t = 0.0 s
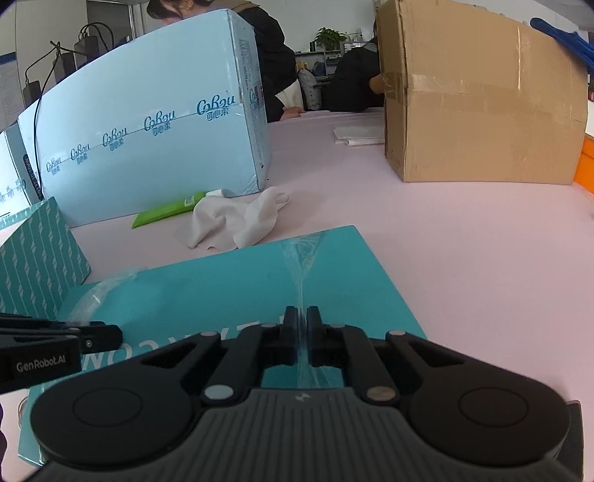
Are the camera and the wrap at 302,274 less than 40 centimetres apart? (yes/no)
yes
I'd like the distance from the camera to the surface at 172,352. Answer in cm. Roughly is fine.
7 centimetres
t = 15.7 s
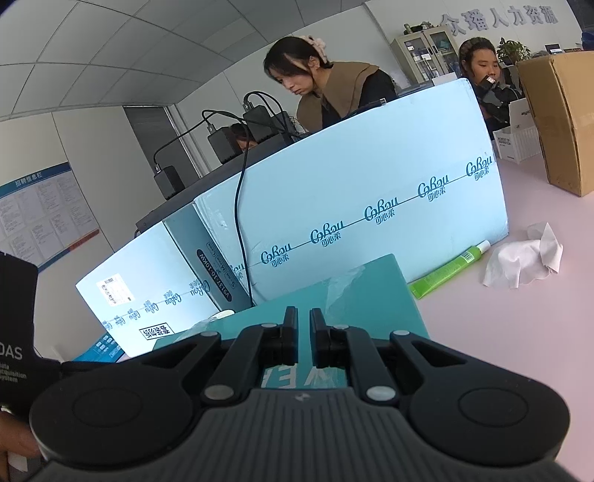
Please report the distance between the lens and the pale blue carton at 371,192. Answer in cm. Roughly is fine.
37 centimetres
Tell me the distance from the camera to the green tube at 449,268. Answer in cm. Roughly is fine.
38 centimetres
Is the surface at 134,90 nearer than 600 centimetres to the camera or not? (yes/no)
yes
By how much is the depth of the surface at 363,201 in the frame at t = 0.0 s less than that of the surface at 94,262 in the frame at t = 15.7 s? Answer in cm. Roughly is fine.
146 centimetres
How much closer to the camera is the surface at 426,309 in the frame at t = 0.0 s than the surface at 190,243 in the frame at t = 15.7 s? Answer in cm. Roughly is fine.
26 centimetres
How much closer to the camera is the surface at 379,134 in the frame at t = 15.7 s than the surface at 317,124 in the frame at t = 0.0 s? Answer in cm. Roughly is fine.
37 centimetres
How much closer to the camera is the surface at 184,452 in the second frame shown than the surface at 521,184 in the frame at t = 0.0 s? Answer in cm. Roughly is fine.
32 centimetres
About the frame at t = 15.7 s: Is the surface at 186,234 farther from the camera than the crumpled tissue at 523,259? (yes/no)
yes
